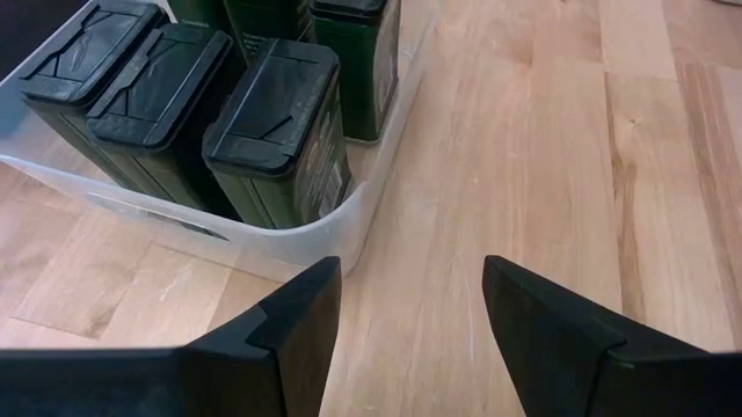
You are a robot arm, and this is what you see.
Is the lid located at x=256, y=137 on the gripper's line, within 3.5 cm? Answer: Nope.
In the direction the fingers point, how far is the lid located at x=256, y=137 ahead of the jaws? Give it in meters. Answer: 0.020 m.
